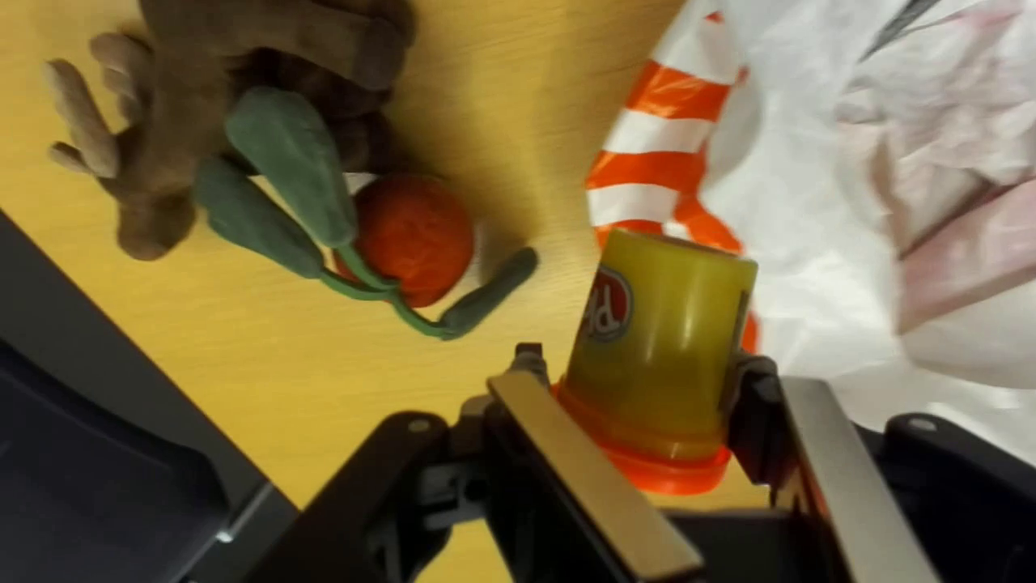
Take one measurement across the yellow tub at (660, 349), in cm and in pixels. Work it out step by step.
Actual size ≈ 3.9 cm
Edge pixels: (572, 349), (730, 377)
Size in pixels = sqrt((730 - 572)^2 + (377 - 349)^2) = 160 px
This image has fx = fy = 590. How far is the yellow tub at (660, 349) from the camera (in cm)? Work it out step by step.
Distance = focal length * actual size / size in pixels = 590 * 3.9 / 160 = 14.4 cm
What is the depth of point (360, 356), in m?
0.483
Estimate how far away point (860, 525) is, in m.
0.083
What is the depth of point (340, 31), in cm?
26.1
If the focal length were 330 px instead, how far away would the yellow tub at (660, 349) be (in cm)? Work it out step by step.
Distance = focal length * actual size / size in pixels = 330 * 3.9 / 160 = 8.0 cm
